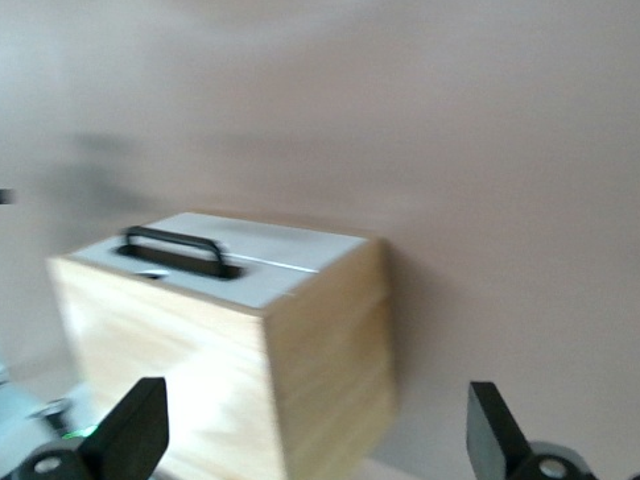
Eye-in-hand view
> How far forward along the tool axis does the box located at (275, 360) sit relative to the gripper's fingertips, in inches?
10.9
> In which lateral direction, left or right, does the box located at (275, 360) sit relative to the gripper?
left
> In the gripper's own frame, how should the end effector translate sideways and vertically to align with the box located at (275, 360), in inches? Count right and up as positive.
[-2.3, -4.4]
